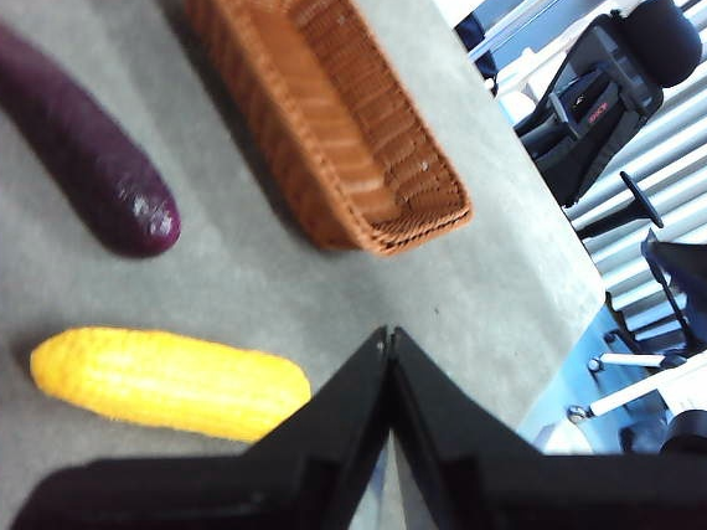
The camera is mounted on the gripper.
Query: How far should you strafe to line up with the eggplant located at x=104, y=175?
Result: left: 139 millimeters
Query: Does the direction the gripper faces take it within 30 millimeters of the basket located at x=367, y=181? Return a boolean.
Result: false
Query: The corn: lateral and vertical shift needed to align the TCP?
Result: left: 101 millimeters, down: 70 millimeters
Query: how far till the fingertips are even with the eggplant
Result: roughly 155 millimeters
Query: Estimate how far from the lens the corn is.
Result: roughly 241 millimeters
Query: how far do I still have to push forward to be even with the basket
Result: roughly 379 millimeters
